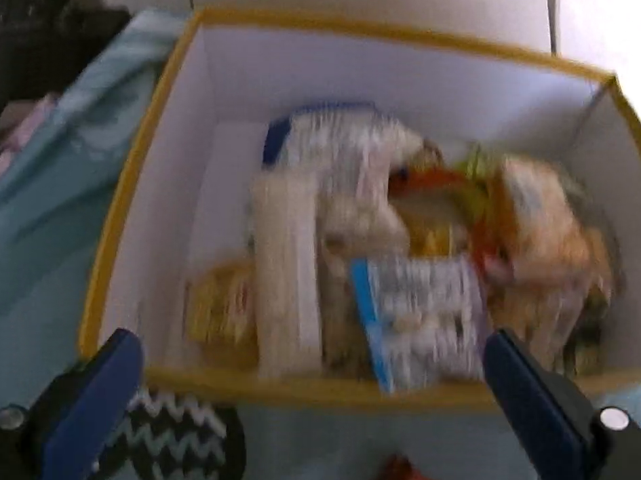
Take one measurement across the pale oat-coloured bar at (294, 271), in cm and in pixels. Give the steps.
True span ≈ 3.0 cm
Opposite edges: (253, 273), (317, 271)
Span in pixels = √((317 - 253)² + (273 - 271)²) = 64 px
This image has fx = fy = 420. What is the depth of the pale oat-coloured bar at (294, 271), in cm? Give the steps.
Depth = focal length × true span / span in pixels = 420 × 3.0 / 64 = 19.7 cm
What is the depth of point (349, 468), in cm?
22.3
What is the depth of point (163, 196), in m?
0.230
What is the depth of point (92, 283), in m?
0.155
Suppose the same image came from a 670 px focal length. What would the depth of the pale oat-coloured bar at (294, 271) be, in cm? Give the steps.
Depth = focal length × true span / span in pixels = 670 × 3.0 / 64 = 31.4 cm
